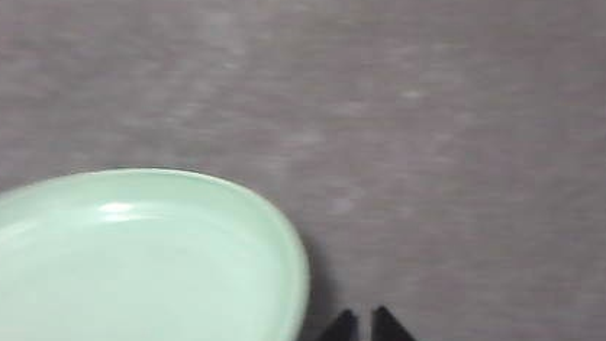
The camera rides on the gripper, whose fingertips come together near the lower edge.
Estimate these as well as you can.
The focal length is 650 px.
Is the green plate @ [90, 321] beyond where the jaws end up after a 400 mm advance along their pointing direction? no
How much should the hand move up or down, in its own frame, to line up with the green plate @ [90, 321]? down: 95 mm
